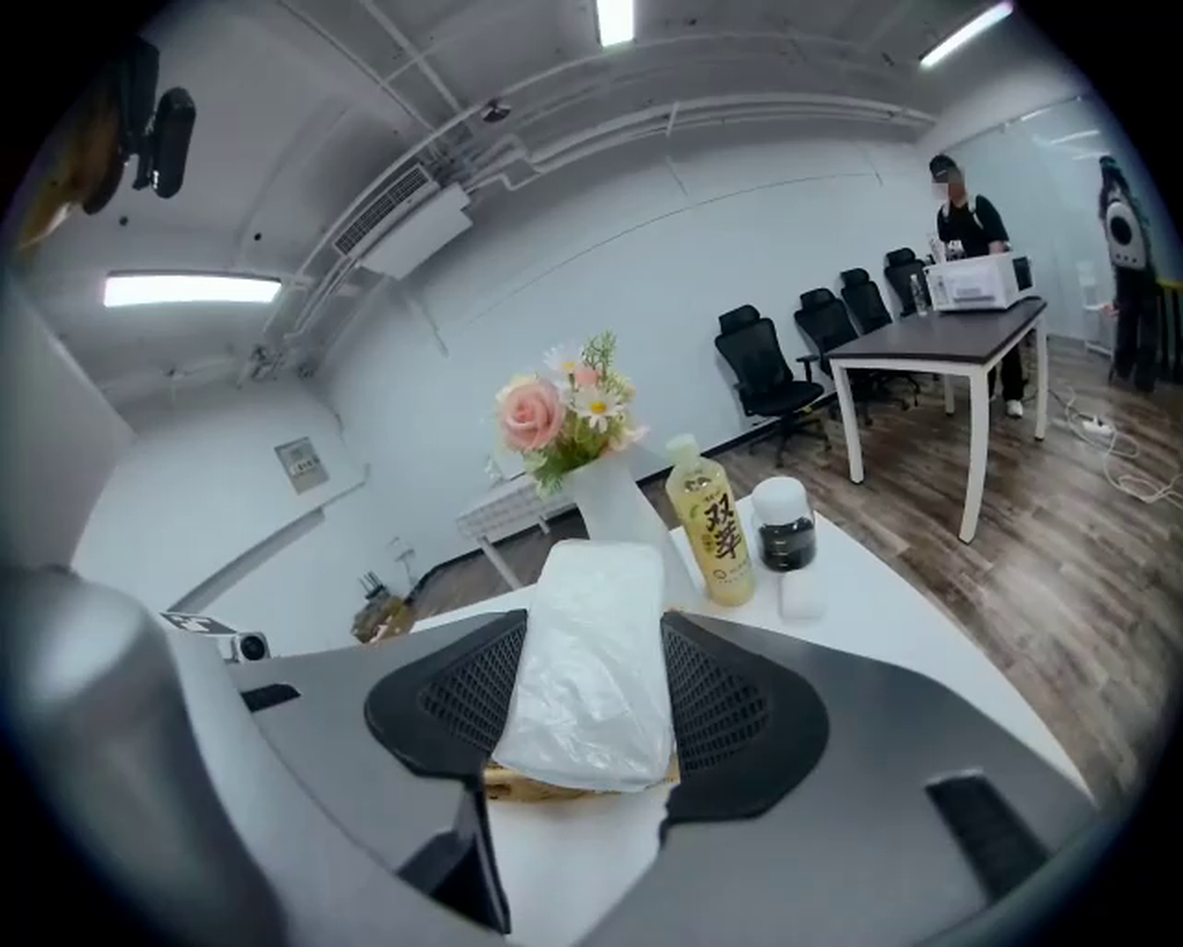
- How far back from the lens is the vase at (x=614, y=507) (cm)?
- 26.5 centimeters
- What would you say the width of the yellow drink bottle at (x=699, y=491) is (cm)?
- 5.4 centimeters
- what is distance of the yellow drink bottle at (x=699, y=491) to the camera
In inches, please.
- 9.8 inches
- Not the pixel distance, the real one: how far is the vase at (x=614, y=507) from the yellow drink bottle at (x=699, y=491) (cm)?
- 8.1 centimeters
